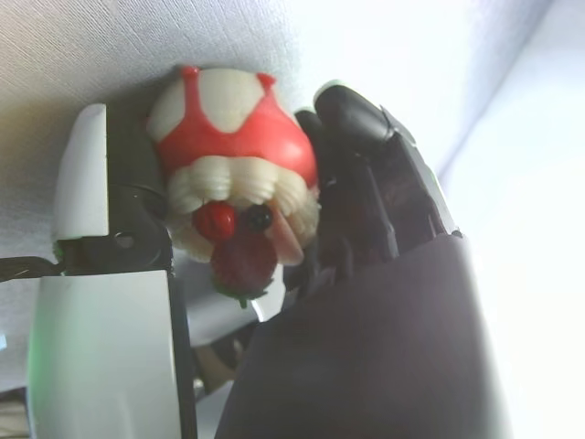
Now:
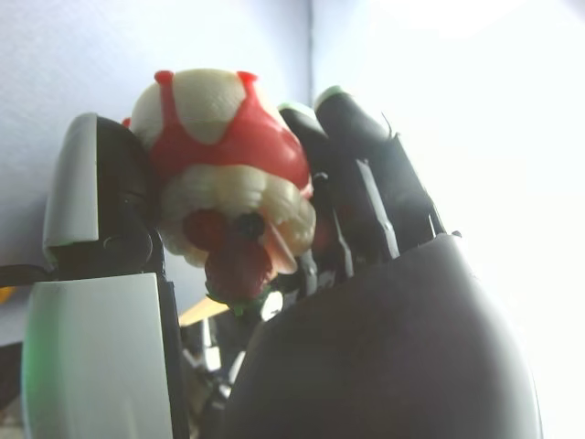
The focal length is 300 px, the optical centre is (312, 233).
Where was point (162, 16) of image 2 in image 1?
[372, 84]
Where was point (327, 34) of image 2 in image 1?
[523, 104]
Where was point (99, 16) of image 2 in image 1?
[313, 84]
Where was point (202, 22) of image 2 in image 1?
[405, 90]
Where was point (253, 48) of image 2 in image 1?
[433, 115]
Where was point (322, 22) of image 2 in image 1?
[519, 90]
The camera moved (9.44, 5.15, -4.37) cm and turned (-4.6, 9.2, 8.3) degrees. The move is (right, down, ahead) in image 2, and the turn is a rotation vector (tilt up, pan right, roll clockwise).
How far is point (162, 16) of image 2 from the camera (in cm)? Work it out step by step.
Same point in image 1: (372, 84)
Lens distortion: small
Without the rotation = (372, 84) rotated by (4.6, -9.2, -8.3) degrees = (300, 51)
Disparity in x = 300 − 162 = 138 px
Pixels from centre = 300 − 312 = -12 px
Depth = (focal length × move right − pixels from centre × move ahead) / disparity = (300 × 9.44 − (-12) × (-4.37)) / 138 = (2832 − 52.44) / 138 = 2779.56 / 138 = 20.1 cm
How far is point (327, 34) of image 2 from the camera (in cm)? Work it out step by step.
Same point in image 1: (523, 104)
Lens distortion: small
Without the rotation = (523, 104) rotated by (4.6, -9.2, -8.3) degrees = (444, 63)
Disparity in x = 444 − 327 = 117 px
Pixels from centre = 444 − 312 = 132 px
Depth = (focal length × move right − pixels from centre × move ahead) / disparity = (300 × 9.44 − 132 × (-4.37)) / 117 = (2832 − (-576.84)) / 117 = 3408.84 / 117 = 29.1 cm
